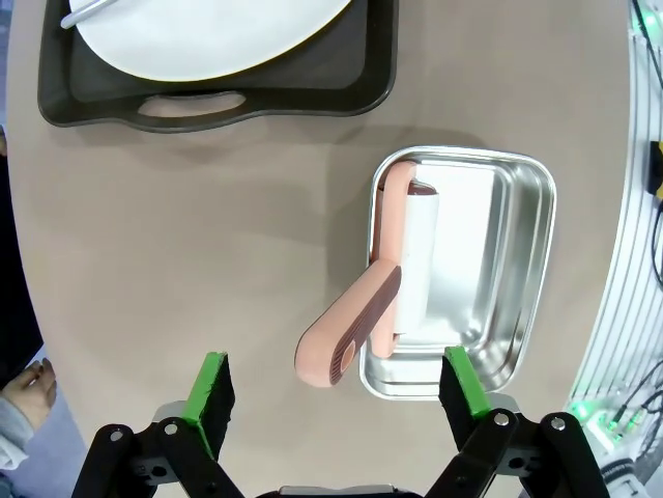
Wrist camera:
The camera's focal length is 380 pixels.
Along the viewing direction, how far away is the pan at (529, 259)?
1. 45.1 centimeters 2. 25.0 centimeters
2
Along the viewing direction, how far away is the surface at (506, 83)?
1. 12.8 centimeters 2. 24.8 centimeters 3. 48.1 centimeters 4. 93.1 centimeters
2
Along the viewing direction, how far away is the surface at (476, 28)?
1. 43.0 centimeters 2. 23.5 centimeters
2
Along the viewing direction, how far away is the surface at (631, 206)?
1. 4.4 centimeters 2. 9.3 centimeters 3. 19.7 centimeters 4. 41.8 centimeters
4
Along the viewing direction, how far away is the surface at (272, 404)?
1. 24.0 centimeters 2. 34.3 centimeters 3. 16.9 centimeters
2
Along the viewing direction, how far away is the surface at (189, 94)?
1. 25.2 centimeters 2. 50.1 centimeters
1
